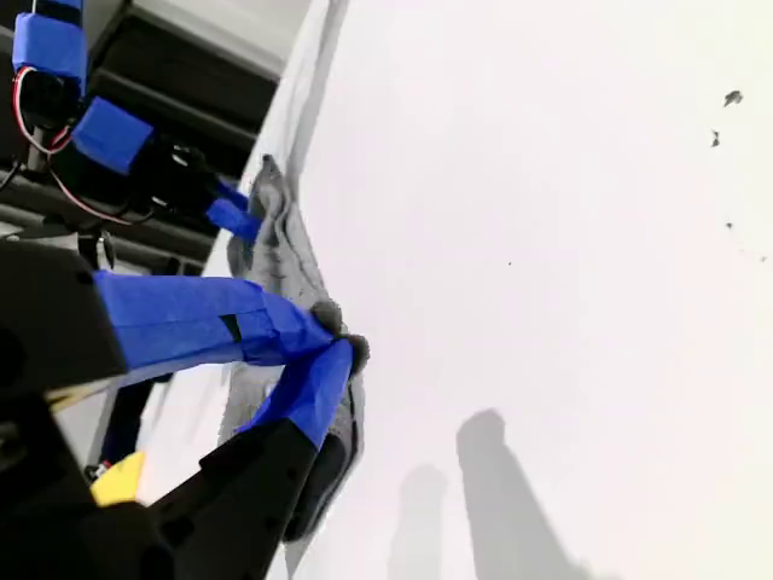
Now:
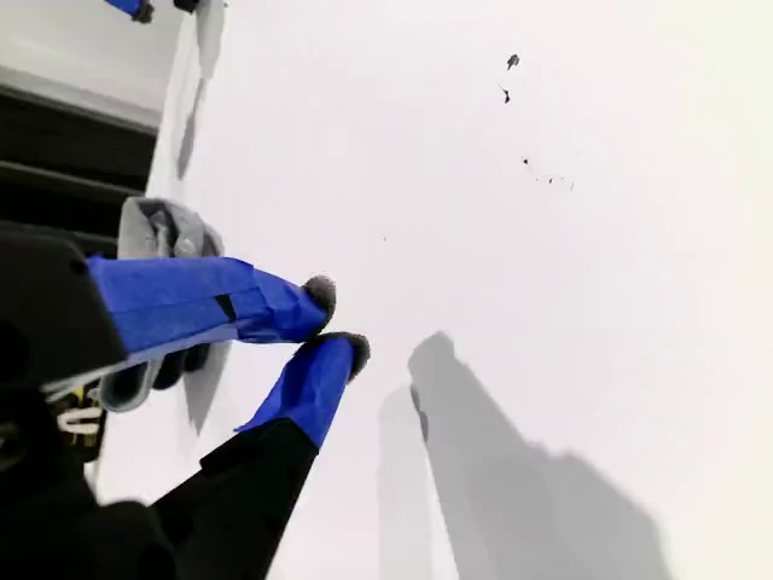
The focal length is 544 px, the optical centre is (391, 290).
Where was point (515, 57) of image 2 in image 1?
[736, 94]
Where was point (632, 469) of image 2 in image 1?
out of view
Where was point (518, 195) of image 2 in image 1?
[710, 263]
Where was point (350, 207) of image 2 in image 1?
[480, 216]
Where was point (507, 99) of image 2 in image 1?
[716, 142]
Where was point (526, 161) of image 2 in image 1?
[729, 225]
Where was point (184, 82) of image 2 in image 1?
[314, 38]
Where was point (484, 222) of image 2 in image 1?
[654, 283]
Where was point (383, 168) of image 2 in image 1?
[529, 183]
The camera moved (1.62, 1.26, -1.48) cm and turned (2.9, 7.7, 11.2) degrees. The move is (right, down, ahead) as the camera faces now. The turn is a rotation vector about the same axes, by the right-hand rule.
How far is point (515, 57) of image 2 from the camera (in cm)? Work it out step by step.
Same point in image 1: (736, 94)
Lens distortion: small
Without the rotation = (736, 94) rotated by (-2.9, -7.7, -11.2) degrees = (599, 85)
Disparity in x = 599 - 515 = 84 px
Pixels from centre = 599 - 391 = 208 px
Depth = (focal length * move right - pixels from centre * move ahead) / disparity = (544 * 1.62 - 208 * (-1.48)) / 84 = (881.28 - (-307.84)) / 84 = 1189.12 / 84 = 14.2 cm
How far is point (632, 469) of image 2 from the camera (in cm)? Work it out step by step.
Same point in image 1: out of view, so can't triangulate
Estimated depth ~ 9.9 cm
